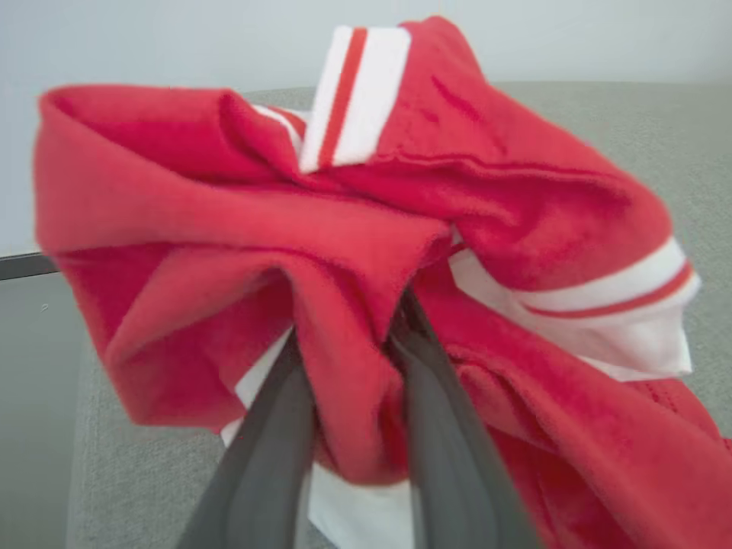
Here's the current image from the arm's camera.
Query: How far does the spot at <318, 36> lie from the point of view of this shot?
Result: 38.1 cm
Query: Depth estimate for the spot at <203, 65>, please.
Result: 37.7 cm
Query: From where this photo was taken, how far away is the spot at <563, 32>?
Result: 42.4 cm
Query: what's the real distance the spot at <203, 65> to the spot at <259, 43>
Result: 6.0 cm
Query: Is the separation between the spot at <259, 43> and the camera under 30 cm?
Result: no
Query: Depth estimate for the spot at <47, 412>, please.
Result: 40.5 cm
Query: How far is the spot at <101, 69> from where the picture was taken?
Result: 35.6 cm
